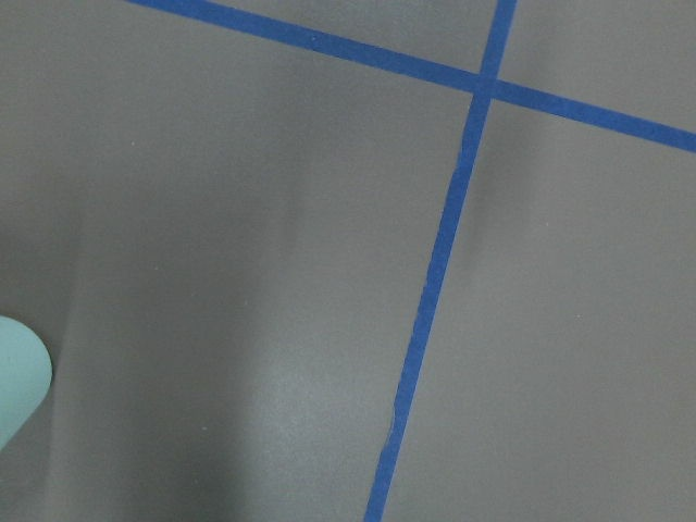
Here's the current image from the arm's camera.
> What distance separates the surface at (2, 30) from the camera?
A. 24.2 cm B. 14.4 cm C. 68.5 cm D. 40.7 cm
A
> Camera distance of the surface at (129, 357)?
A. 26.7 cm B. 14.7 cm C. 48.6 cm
A
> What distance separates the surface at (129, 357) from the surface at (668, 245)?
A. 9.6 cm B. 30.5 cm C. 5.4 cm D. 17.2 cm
B
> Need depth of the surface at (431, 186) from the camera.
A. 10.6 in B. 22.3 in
A
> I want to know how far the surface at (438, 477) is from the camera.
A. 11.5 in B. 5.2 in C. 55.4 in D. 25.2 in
A
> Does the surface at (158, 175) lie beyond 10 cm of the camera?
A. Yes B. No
A
